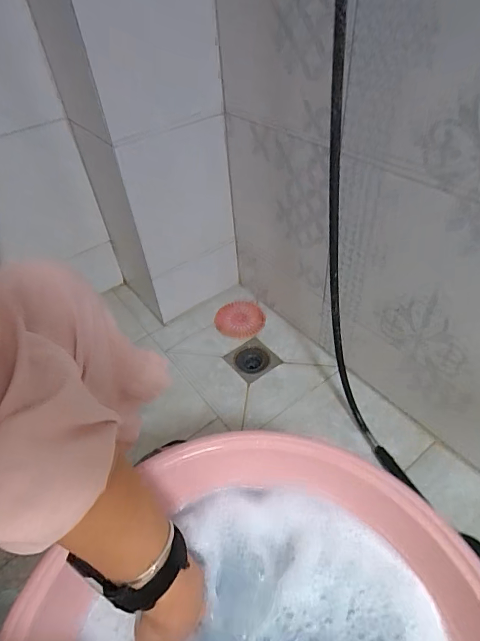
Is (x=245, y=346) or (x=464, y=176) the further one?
(x=245, y=346)

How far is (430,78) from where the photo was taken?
0.46m

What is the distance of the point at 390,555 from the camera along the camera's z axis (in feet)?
1.52

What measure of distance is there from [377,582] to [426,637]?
6.2cm

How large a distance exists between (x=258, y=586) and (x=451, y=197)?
535mm

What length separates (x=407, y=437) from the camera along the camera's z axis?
758 mm

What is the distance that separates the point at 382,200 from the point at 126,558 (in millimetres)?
567

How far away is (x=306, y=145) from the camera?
2.219 ft

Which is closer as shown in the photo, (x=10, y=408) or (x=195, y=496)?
(x=10, y=408)

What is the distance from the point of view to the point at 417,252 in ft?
1.98

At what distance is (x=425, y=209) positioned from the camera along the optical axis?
55.1 cm

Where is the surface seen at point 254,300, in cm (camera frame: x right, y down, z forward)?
(4.0, -5.6, 107.5)

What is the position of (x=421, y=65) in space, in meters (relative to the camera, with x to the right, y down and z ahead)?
(0.214, -0.300, 0.460)

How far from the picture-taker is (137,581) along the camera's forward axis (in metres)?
0.31

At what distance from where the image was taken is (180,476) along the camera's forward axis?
487mm

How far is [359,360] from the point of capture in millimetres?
834

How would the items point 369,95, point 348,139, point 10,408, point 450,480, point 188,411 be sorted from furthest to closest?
point 188,411, point 450,480, point 348,139, point 369,95, point 10,408

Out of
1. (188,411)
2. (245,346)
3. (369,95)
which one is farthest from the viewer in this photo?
(245,346)

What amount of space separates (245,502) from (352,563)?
143 mm

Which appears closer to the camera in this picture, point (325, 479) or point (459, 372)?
point (325, 479)

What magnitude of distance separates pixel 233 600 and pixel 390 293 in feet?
1.68

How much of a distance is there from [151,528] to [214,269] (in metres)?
0.78

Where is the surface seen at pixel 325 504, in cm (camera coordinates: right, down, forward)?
(11.0, 23.7, 50.1)
